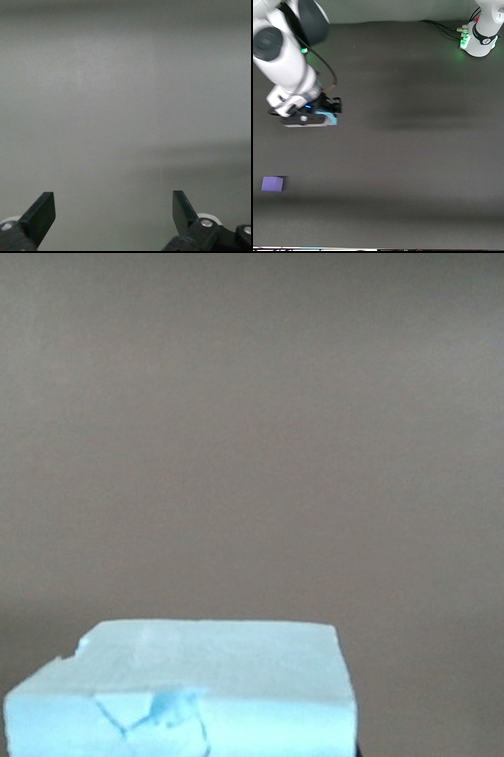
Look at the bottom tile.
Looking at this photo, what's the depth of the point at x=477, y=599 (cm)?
About 52.3 centimeters.
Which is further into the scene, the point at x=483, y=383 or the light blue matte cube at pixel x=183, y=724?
The point at x=483, y=383 is further.
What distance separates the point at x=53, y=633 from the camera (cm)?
About 53.6 centimeters from the camera.
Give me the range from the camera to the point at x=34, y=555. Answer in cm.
Close to 52.9 centimeters.
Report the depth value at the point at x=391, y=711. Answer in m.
About 0.535 meters.
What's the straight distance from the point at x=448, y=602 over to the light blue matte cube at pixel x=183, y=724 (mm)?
The distance is about 454 millimeters.
